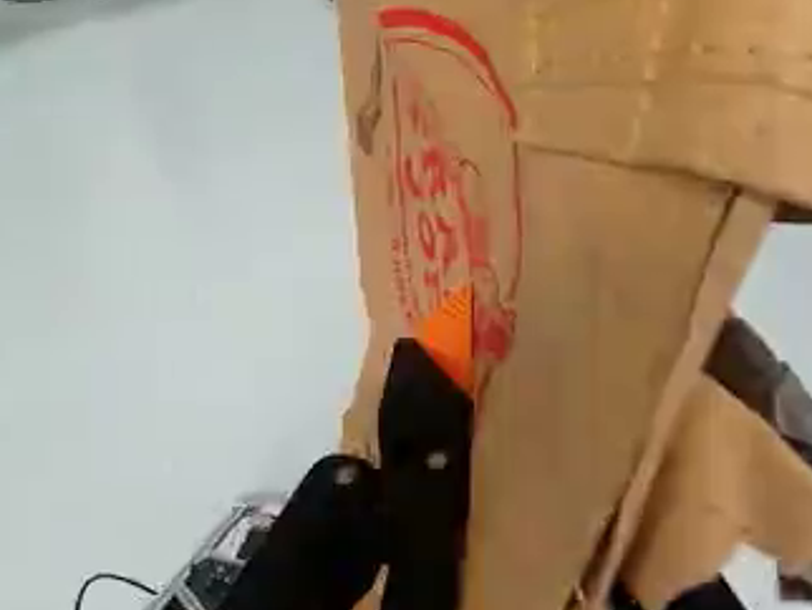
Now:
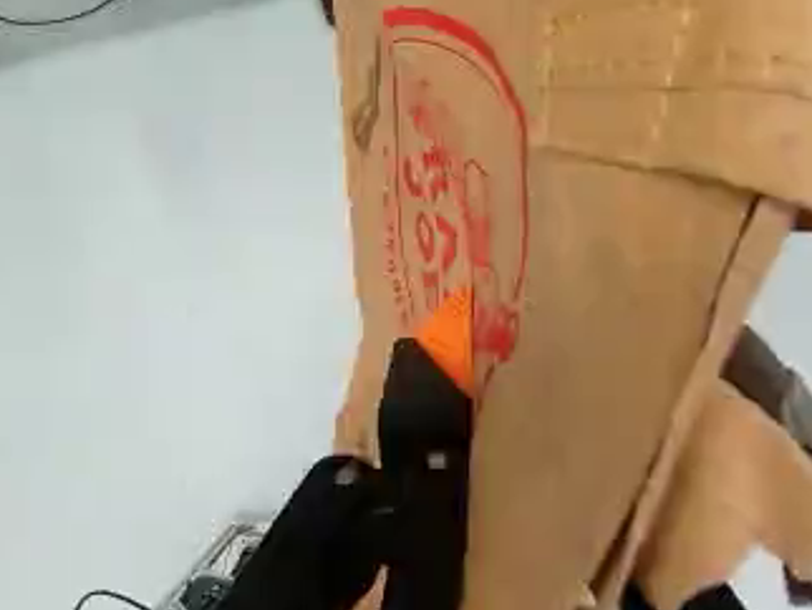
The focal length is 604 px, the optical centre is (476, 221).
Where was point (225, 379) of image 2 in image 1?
[229, 361]
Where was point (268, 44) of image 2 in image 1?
[269, 20]
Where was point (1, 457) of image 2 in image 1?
[7, 438]
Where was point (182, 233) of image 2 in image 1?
[184, 214]
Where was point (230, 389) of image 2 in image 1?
[235, 371]
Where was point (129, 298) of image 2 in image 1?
[132, 280]
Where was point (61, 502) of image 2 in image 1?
[68, 483]
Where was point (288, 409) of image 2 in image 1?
[293, 391]
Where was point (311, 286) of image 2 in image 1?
[315, 267]
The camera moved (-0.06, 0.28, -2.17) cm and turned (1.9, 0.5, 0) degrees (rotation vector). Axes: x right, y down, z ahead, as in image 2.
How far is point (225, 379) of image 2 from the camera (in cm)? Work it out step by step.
In image 1: (229, 361)
Lens distortion: small
Corrected for the turn = (229, 361) rotated by (-1.9, -0.5, 0) degrees = (221, 383)
Disparity in x = 221 - 225 = -4 px, too small to triangulate
Depth by eye ~ 127.1 cm
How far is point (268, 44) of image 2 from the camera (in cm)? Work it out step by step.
In image 1: (269, 20)
Lens distortion: small
Corrected for the turn = (269, 20) rotated by (-1.9, -0.5, 0) degrees = (265, 41)
Disparity in x = 265 - 268 = -3 px, too small to triangulate
Depth by eye ~ 139.0 cm
